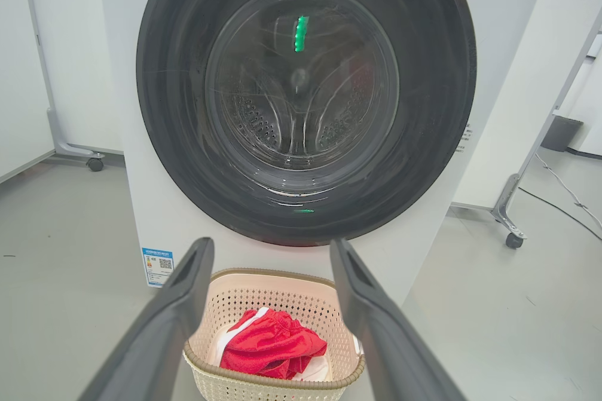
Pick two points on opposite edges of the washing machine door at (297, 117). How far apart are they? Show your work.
Actual size ≈ 45.0 cm
Edges: (143, 117), (467, 117)
Apparent size = 467 - 143 = 324 px
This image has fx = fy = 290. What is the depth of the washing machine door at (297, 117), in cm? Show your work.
Depth = focal length * actual size / apparent size = 290 * 45.0 / 324 = 40.3 cm
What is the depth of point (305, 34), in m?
0.393
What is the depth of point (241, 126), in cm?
47.0
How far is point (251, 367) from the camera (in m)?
0.435
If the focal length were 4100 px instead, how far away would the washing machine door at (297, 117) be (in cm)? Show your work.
Depth = focal length * actual size / apparent size = 4100 * 45.0 / 324 = 569.4 cm
